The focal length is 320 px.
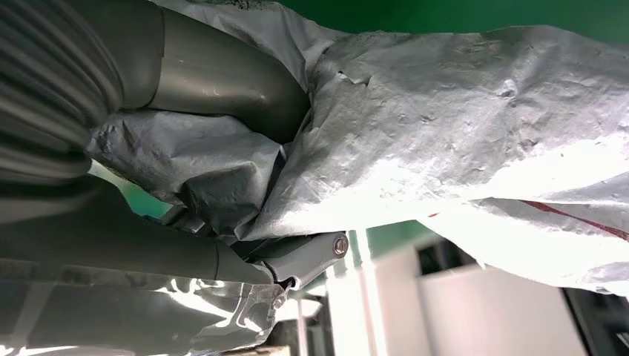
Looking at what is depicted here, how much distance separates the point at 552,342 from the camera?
6.227 ft

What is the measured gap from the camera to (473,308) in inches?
87.52

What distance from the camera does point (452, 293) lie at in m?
2.365
